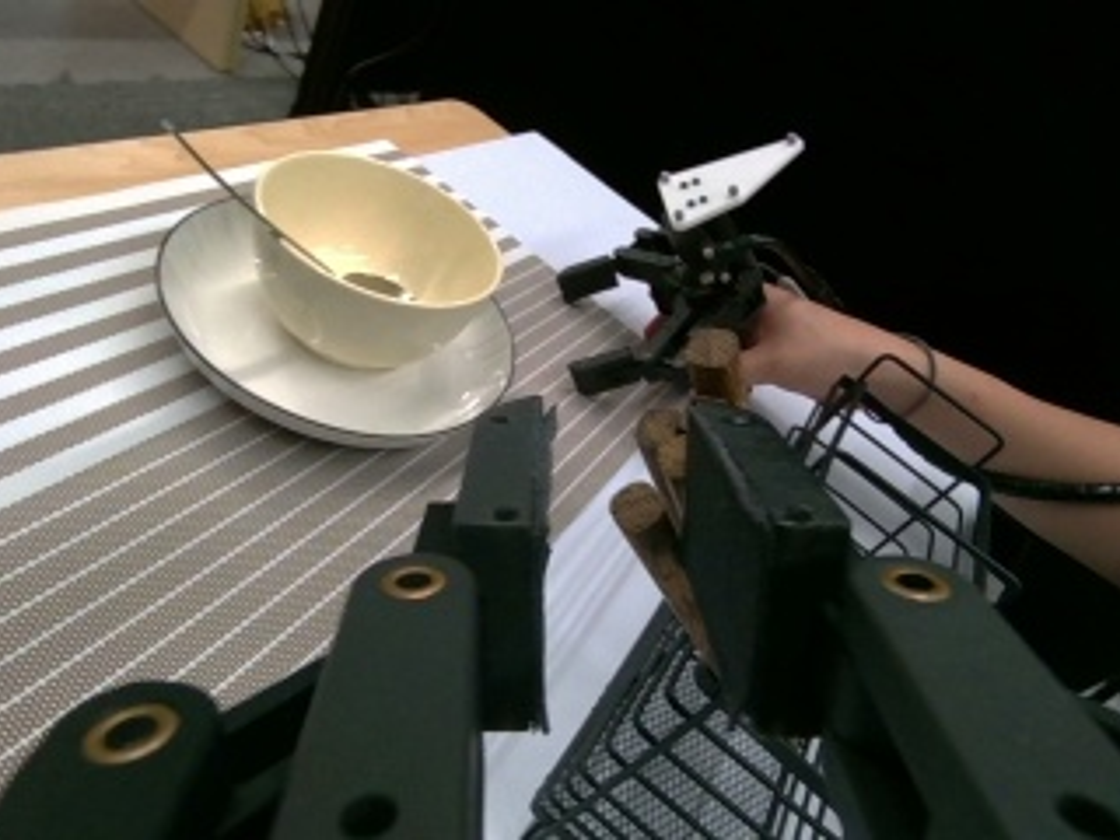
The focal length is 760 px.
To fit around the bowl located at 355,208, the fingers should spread 12 cm.
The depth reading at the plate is 37 cm.
